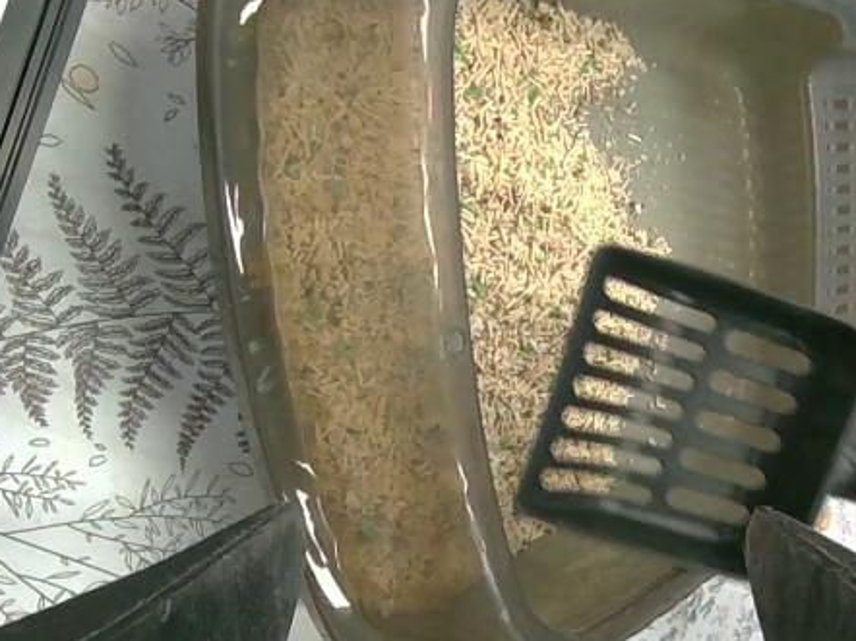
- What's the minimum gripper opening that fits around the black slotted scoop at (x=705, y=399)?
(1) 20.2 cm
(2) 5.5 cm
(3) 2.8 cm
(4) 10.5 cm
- (4) 10.5 cm
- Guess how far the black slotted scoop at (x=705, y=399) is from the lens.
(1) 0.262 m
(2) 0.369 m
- (1) 0.262 m
